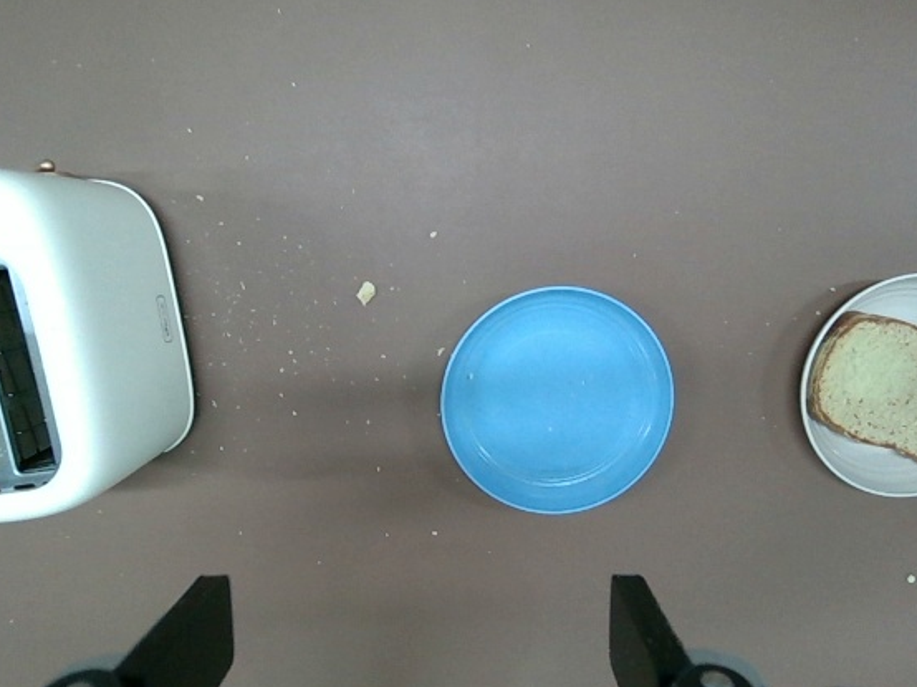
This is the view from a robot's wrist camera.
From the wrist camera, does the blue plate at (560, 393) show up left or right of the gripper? right
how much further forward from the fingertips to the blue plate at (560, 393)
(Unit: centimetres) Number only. 39.9
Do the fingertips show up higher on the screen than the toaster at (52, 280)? No.
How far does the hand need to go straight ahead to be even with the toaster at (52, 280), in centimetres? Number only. 22.8
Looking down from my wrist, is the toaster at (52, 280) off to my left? Yes.
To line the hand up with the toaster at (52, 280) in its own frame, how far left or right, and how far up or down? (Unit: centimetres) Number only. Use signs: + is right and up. [-23.9, 8.2]
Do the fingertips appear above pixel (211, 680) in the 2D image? Yes.
